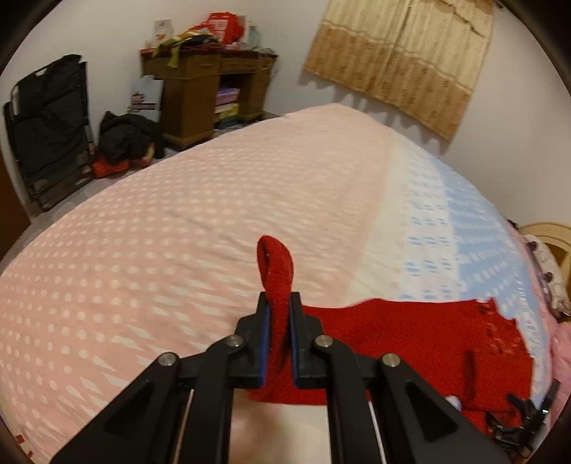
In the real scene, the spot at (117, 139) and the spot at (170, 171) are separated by 114.9 cm, point to point.
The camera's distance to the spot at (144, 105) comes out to 112.2 cm.
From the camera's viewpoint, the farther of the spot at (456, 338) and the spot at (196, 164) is the spot at (196, 164).
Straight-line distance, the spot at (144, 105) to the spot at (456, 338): 191.4 cm.
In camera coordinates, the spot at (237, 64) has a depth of 124.7 cm.
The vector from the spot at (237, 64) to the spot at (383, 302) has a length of 184.0 cm.
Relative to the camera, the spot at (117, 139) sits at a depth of 93.6 cm.
